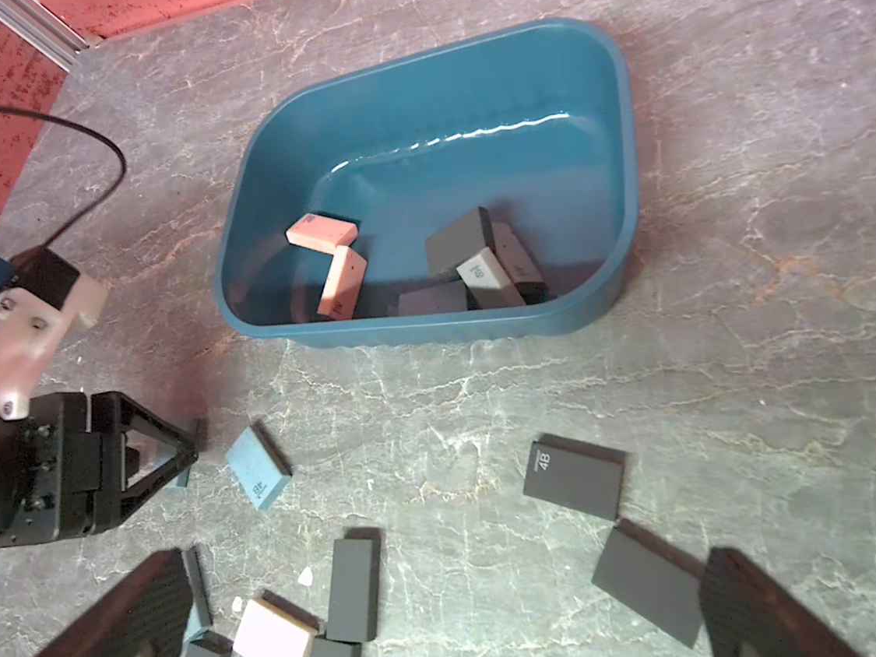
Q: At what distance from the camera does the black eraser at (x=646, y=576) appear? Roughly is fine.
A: 0.23 m
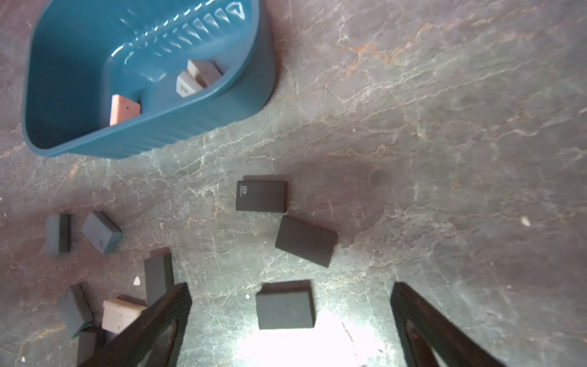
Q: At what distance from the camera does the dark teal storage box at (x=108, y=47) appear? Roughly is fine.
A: 0.25 m
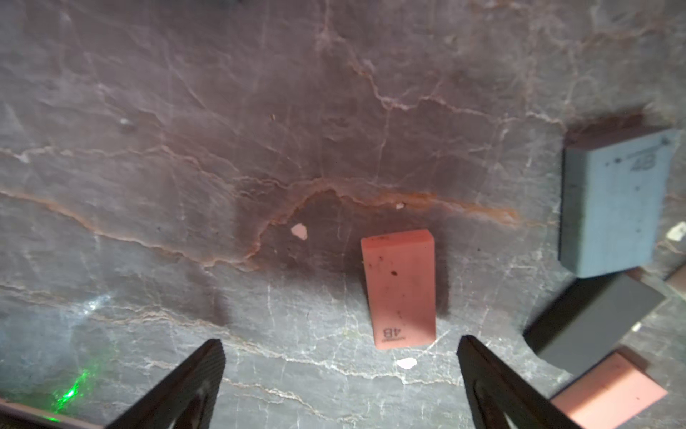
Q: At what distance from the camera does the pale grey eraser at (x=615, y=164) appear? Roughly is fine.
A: 0.07 m
